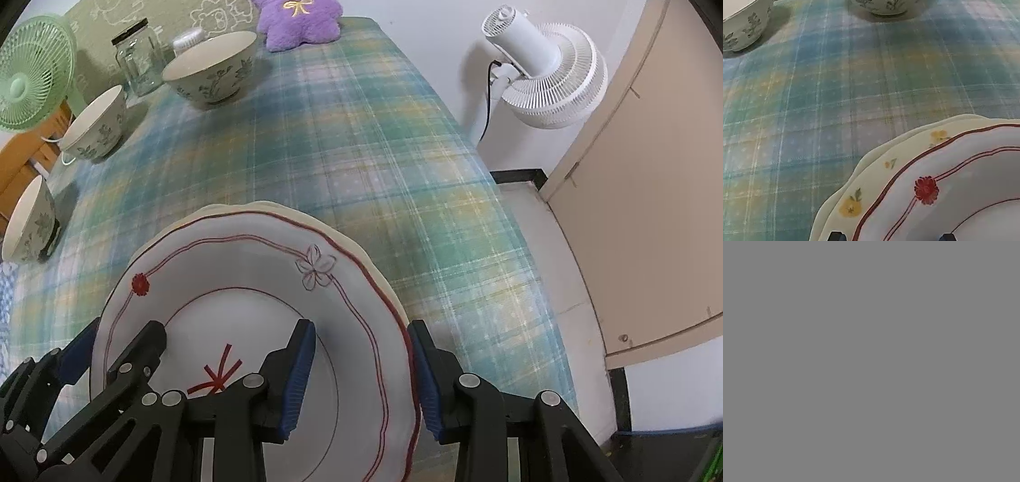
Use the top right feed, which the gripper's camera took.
- Depth-wise, the plaid-clothed table at (x=870, y=76) or the surface at (x=970, y=125): which comes first? Reply in plain English.
- The surface at (x=970, y=125) is in front.
- Which one is farther, camera-wise: the surface at (x=732, y=161) or the surface at (x=917, y=221)? Reply in plain English.
- The surface at (x=732, y=161) is the more distant one.
- Which is nearer to us in this shot, the surface at (x=841, y=42) or the surface at (x=911, y=185)? Reply in plain English.
- That's the surface at (x=911, y=185).
- is the surface at (x=804, y=50) closer than 10 centimetres to the camera
Answer yes or no.
- no
- Camera-to-surface at (x=938, y=235) range? A rough figure will do. Reply in plain English.
- 11 centimetres from the camera.
